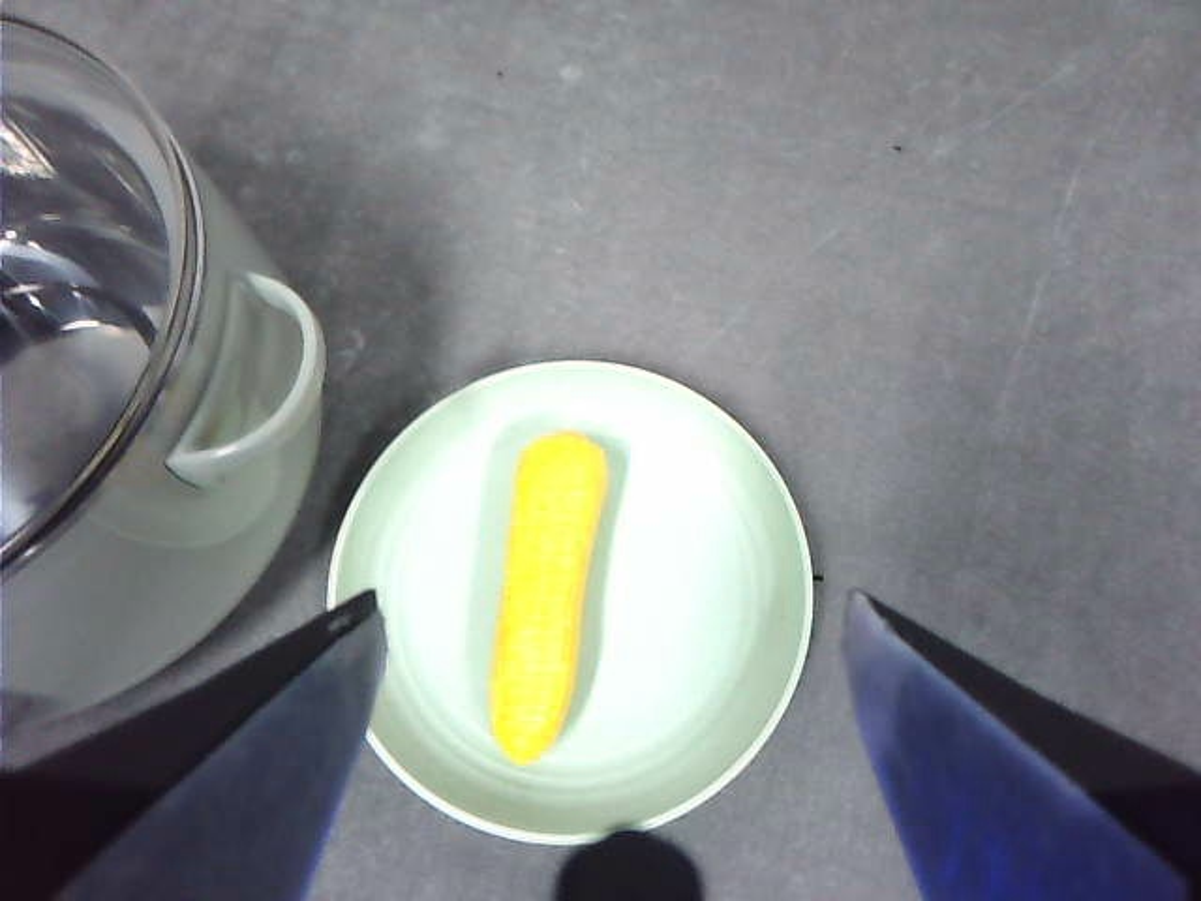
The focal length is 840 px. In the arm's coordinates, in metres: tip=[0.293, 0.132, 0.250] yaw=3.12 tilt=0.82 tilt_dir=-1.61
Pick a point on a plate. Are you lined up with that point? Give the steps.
Plate: pixel (730, 564)
Going straight down, the gripper lands at: (598, 761)
Gap right in the picture ≈ 0.058 m
Gap up in the picture ≈ 0.083 m
Picture right, in the arm's axes = (cos(yaw), sin(yaw)) = (cos(3.12), sin(3.12)) = (-1.000, 0.022)
Picture up, in the arm's axes = (-sin(yaw), cos(yaw)) = (-0.022, -1.000)
Move = gap right × picture right + gap up × picture up = 0.058 × (-1.000, 0.022) + 0.083 × (-0.022, -1.000) = (-0.060, -0.082) m
Target = tip + move = (0.293, 0.132) + (-0.060, -0.082) = (0.233, 0.050) m
Distance to move = √((-0.060)² + (-0.082)²) = 0.102 m
Lined up (within 0.02 m)? 0.102 ≥ 0.02, so no
